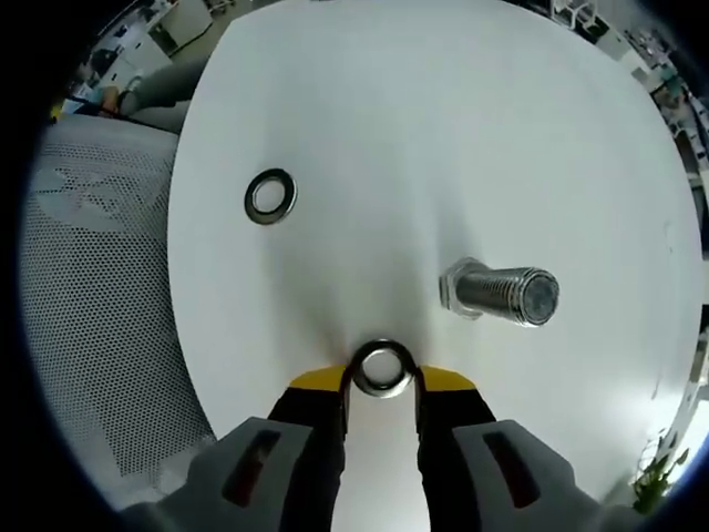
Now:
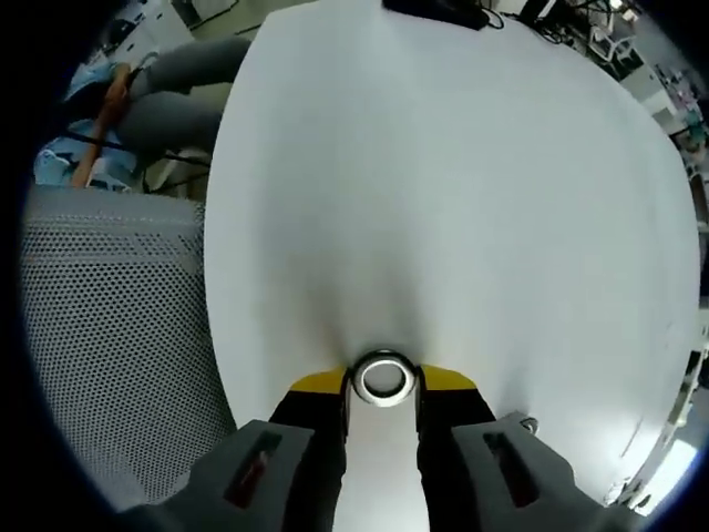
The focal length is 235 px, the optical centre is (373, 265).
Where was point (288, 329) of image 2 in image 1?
[216, 190]
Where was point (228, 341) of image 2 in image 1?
[176, 219]
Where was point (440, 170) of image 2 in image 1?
[331, 69]
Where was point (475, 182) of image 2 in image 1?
[361, 69]
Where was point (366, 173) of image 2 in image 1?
[279, 84]
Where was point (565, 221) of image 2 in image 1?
[463, 84]
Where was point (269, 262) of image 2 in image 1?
[212, 149]
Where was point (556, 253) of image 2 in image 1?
[456, 103]
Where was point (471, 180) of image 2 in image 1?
[357, 69]
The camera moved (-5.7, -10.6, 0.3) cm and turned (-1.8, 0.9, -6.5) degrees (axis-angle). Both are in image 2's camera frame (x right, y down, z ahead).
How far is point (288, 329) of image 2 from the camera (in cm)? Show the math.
In image 1: (216, 190)
Lens distortion: too large to triangulate
Depth: about 12.5 cm
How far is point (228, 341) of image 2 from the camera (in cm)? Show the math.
In image 1: (176, 219)
Lens distortion: too large to triangulate
Depth: about 12.4 cm
